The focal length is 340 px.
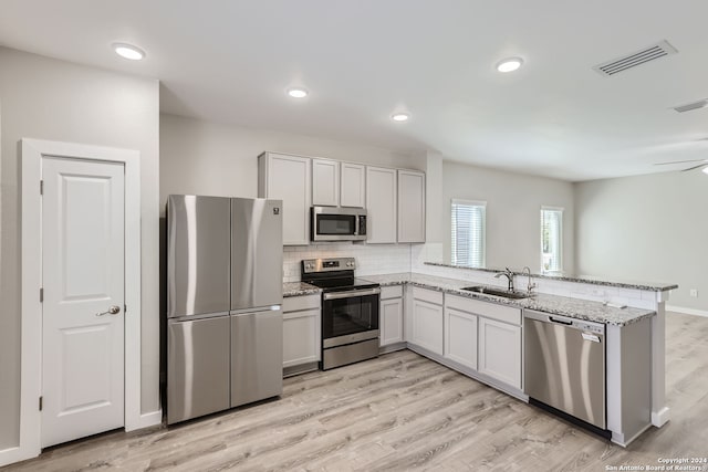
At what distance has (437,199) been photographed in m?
4.95

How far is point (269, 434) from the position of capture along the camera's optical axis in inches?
100

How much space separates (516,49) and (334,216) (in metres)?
2.42

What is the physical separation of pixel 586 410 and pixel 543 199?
5603 mm

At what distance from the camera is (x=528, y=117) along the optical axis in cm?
344

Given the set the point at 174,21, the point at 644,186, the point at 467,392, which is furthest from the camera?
the point at 644,186

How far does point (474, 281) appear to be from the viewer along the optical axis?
4.02 metres

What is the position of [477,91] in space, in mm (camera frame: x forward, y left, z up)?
(2811, -1026, 1205)

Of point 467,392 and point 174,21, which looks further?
point 467,392

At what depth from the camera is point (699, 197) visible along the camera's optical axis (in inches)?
234

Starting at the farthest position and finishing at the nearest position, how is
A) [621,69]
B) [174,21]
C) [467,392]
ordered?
[467,392], [621,69], [174,21]

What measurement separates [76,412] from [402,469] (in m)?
2.31

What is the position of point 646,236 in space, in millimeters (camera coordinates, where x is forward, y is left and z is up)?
(6637, -5746, 0)

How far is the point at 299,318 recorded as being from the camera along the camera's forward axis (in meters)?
3.51

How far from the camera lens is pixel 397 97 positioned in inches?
117

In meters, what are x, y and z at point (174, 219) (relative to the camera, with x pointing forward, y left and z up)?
(2.62, 1.39, 0.13)

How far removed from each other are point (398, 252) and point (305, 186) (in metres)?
1.84

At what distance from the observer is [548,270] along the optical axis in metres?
7.39

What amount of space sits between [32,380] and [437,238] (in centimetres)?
444

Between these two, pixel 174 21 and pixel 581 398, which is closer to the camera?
pixel 174 21

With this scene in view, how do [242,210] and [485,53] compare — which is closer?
[485,53]

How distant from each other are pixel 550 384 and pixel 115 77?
411 cm

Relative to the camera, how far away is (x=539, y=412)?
283cm
